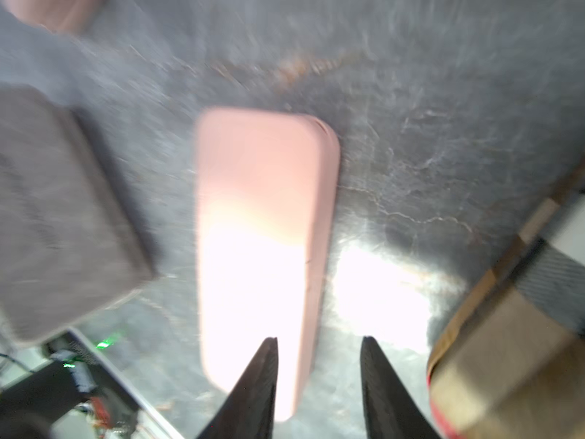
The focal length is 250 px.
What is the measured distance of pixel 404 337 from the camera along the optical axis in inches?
5.19

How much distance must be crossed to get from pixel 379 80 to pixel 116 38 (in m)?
0.19

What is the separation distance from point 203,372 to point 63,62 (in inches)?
10.64

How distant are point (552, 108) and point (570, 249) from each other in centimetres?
5.2

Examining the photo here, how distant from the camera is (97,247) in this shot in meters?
0.20

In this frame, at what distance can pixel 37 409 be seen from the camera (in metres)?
0.30

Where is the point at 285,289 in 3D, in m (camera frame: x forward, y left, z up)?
(0.125, 0.003, -0.032)

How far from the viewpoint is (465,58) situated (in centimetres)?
9.1

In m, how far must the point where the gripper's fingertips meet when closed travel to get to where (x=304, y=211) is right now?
0.05

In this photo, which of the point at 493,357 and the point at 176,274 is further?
the point at 176,274

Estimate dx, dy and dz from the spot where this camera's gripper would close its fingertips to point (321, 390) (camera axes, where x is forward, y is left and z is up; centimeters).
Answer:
(7.4, -1.1, -6.0)

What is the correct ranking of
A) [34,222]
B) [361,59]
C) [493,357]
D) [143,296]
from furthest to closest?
1. [143,296]
2. [34,222]
3. [361,59]
4. [493,357]

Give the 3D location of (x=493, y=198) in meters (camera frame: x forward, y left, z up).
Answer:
(0.098, -0.087, 0.008)

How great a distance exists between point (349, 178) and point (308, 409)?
0.16 metres

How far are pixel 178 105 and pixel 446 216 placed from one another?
0.570ft

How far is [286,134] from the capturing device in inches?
4.14

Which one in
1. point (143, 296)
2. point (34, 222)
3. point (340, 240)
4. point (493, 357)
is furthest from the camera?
point (143, 296)

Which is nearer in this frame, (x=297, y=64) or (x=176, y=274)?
(x=297, y=64)

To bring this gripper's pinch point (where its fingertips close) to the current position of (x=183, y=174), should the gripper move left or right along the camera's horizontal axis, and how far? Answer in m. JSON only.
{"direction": "left", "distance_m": 0.087}

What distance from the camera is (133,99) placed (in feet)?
0.62

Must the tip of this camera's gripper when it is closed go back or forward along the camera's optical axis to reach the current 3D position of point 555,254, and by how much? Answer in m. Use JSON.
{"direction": "back", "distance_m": 0.027}

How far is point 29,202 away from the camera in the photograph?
7.22 inches

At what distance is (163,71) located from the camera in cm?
16.9

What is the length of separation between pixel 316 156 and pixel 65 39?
0.24 m

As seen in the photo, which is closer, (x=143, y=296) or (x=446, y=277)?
(x=446, y=277)

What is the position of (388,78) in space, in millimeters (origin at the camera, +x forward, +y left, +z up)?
(106, -44, 59)

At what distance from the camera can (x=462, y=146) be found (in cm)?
9.8
